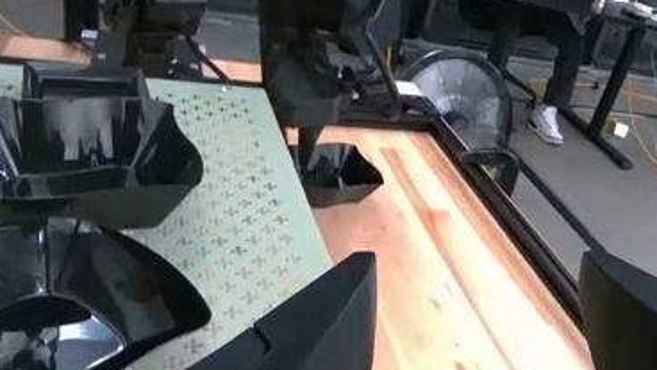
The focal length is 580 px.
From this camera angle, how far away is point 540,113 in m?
3.17

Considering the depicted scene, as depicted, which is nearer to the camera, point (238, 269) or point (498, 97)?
point (238, 269)

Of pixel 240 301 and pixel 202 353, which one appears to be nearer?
pixel 202 353

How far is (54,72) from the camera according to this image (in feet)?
1.24

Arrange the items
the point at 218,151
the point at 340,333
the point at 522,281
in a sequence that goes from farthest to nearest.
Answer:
1. the point at 522,281
2. the point at 218,151
3. the point at 340,333

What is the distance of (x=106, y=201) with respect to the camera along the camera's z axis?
0.830 feet

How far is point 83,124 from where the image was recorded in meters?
0.31

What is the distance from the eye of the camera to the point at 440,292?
518mm

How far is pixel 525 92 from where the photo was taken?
340.0 cm

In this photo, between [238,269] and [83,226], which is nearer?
[83,226]

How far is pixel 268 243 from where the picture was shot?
0.955 feet

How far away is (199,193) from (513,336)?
0.30m

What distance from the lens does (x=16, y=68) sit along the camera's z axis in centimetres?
39.9

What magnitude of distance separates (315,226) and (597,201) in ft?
8.80

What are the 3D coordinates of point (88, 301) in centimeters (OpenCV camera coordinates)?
(-8.6, 4.3, 23.2)

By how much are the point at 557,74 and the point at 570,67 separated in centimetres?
8.2

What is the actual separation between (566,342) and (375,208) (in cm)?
23.7

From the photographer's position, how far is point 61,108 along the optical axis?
306 millimetres

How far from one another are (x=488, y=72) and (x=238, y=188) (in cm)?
212.6

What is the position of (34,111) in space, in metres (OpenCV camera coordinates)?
(-0.136, -0.035, 0.300)

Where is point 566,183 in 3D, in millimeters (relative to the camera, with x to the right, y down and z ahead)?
(1199, -8, 2758)

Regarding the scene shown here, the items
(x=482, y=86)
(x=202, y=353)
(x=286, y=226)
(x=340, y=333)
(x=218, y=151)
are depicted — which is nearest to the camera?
(x=340, y=333)

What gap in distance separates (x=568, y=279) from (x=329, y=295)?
0.51 m
